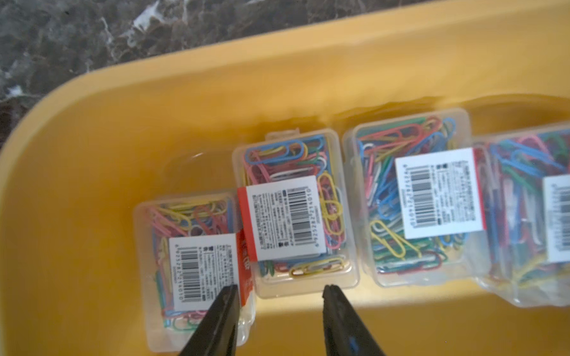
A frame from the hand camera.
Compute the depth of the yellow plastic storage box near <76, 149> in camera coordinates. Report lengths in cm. 7.4 centimetres
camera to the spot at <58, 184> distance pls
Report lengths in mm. 73 millimetres
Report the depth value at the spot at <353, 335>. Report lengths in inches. 2.7 inches
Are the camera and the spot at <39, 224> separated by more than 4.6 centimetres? Yes
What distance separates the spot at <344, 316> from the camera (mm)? 76 millimetres
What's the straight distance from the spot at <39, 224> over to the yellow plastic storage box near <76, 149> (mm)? 26 millimetres
